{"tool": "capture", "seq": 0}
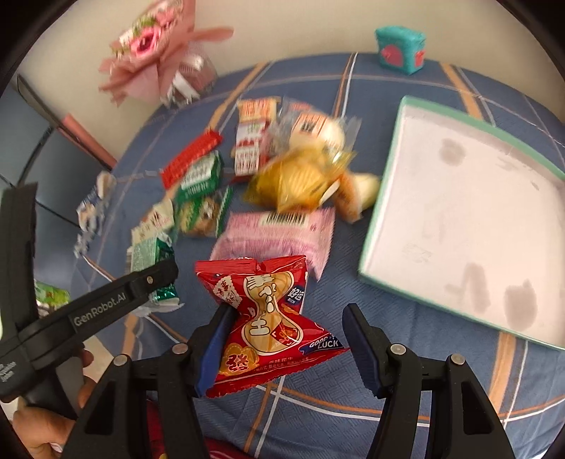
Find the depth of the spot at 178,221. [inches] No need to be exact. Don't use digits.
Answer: Nine inches.
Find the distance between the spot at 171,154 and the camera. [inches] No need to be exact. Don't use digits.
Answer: Thirteen inches.
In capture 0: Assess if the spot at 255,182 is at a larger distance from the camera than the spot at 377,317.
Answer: Yes.
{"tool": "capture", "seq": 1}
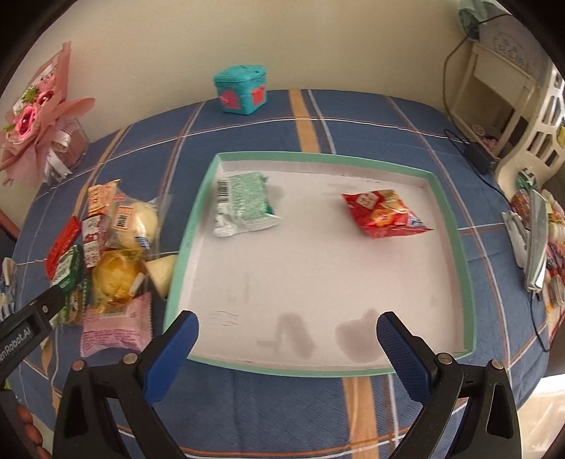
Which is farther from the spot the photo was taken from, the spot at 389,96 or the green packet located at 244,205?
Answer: The spot at 389,96.
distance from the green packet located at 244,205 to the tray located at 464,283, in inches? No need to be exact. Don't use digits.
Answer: Ten inches.
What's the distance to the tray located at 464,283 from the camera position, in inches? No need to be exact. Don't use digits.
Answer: Seven inches.
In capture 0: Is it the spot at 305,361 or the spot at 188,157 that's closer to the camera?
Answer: The spot at 305,361.
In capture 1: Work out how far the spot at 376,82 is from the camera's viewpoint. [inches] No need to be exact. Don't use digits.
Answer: Fifteen inches.
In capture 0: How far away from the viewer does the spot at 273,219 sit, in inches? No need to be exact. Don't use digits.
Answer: Seven inches.
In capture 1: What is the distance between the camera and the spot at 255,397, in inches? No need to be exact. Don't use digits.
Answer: Six inches.
